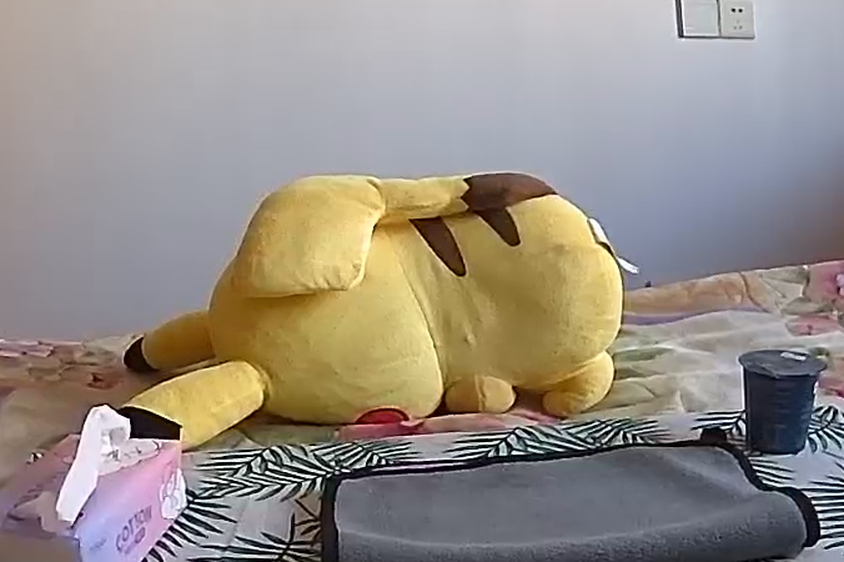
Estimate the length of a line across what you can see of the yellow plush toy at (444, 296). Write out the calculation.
Physical size ≈ 46.0 cm
Edge pixels: (170, 318), (625, 282)
Size in the image = sqrt((625 - 170)^2 + (318 - 282)^2) = 456 px
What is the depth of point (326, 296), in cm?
78.4
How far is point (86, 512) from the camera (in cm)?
49.0
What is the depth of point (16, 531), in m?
0.47
